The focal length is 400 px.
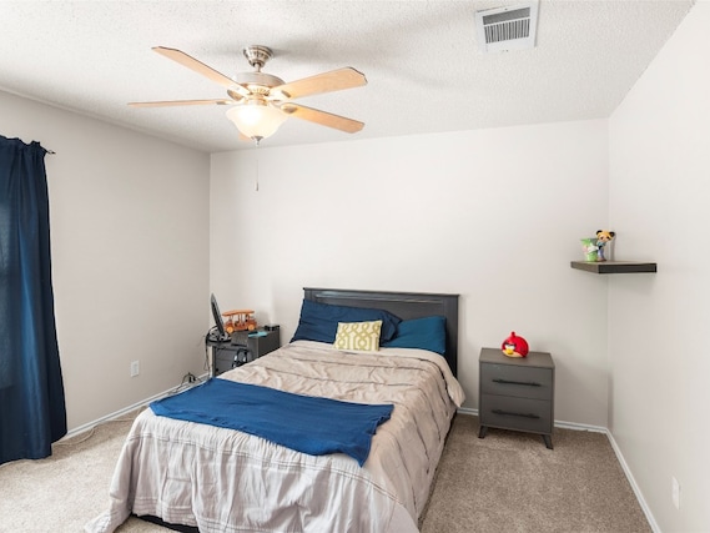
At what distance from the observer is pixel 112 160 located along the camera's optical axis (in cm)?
332

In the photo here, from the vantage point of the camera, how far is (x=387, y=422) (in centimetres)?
202

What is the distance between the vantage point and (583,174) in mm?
3105

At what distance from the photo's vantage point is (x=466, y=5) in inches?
65.1

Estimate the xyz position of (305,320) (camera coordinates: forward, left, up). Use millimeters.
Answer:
(3791, 467, -504)

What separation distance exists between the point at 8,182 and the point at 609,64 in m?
3.65

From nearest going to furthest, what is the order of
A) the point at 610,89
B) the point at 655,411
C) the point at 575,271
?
the point at 655,411 < the point at 610,89 < the point at 575,271

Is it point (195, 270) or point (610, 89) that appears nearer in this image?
point (610, 89)

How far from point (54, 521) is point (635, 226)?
359 cm

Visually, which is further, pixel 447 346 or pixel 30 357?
pixel 447 346

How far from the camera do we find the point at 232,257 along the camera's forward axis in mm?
4315

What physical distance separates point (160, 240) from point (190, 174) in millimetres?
779

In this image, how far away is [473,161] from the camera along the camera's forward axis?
339cm

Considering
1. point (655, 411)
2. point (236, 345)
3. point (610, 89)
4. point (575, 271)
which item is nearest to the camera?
point (655, 411)

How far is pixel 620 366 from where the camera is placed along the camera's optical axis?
2.71 m

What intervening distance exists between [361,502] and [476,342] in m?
2.05

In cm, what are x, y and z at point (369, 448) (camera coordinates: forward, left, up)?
(176, -7, -79)

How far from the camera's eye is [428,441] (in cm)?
233

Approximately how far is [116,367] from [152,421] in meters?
1.61

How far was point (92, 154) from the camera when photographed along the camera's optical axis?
317cm

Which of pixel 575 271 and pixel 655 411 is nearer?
pixel 655 411

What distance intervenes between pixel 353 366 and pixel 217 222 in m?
2.36

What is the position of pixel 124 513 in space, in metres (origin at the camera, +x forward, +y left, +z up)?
(2.09, 1.19, -1.27)
